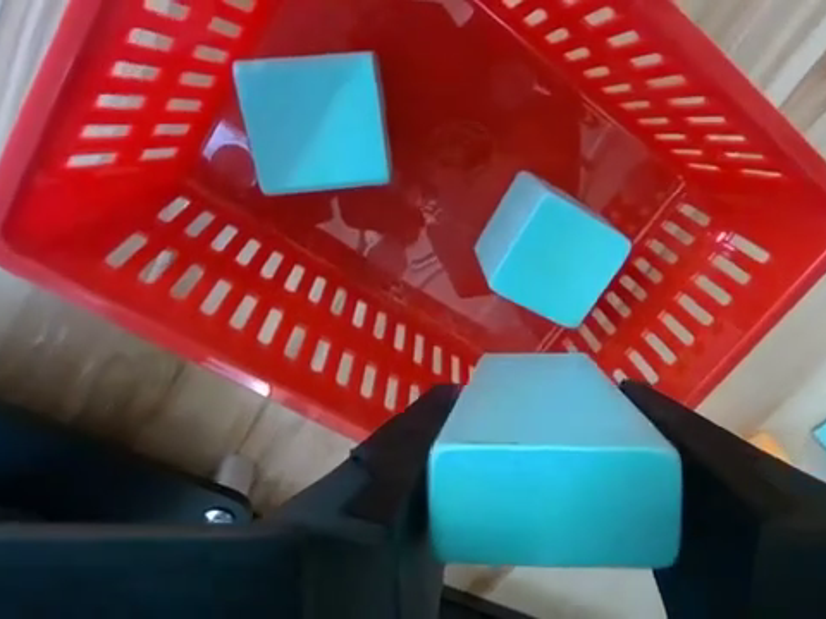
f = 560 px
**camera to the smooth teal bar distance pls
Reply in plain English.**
From the viewpoint of this photo, the smooth teal bar is 0.065 metres away.

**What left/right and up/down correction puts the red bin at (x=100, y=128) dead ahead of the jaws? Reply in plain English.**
The sideways and vertical offset from the gripper's axis to the red bin is 0.088 metres to the left and 0.053 metres up.

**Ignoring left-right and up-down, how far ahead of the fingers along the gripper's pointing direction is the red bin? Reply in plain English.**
Ignoring sideways offset, the red bin is ahead of the fingertips along the tool axis by 0.018 metres.

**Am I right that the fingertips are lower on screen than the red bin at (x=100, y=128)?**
Yes.

